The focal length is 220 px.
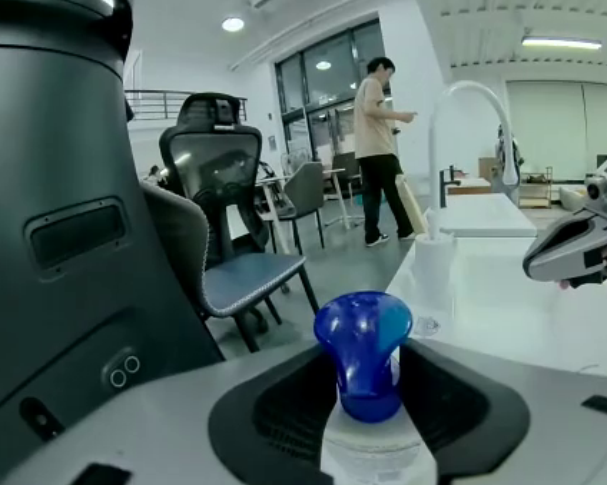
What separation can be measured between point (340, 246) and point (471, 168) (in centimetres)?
345.4

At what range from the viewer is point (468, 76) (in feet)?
8.583

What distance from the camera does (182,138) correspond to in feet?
2.695

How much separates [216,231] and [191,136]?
42.7 centimetres

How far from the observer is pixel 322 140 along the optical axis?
17.311 ft

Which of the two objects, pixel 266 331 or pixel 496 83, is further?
pixel 496 83

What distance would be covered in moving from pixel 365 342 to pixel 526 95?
204.71 inches

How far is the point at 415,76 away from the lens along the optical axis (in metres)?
3.189

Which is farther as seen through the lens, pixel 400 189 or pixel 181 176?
pixel 181 176

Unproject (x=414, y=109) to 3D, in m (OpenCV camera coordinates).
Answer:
(2.074, -2.696, 3.464)

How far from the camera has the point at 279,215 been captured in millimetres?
1843

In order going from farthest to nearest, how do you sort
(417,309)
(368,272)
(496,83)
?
1. (496,83)
2. (368,272)
3. (417,309)

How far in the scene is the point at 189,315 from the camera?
364mm

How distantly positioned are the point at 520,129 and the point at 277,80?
6072 mm

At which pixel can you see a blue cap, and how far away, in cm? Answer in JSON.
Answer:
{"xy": [362, 351], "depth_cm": 8.5}

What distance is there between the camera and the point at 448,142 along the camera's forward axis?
3331 mm

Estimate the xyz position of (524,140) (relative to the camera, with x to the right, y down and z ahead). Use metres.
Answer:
(3.989, -1.948, 2.422)

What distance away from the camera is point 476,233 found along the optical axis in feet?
1.781
